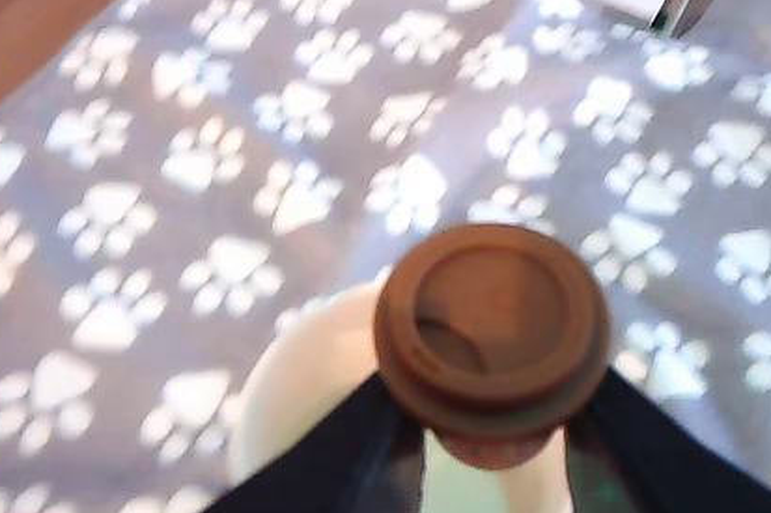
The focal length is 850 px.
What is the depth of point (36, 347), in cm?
28.8
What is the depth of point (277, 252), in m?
0.31
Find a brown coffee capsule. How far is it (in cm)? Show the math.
Pixel: (493, 323)
Opposite edges: (409, 254), (573, 412)
Size in the image = sqrt((573 - 409)**2 + (412 - 254)**2) = 228 px
Real size ~ 2.6 cm
Depth = focal length * real size / size in the image = 850 * 2.6 / 228 = 9.7 cm
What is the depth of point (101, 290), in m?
0.30
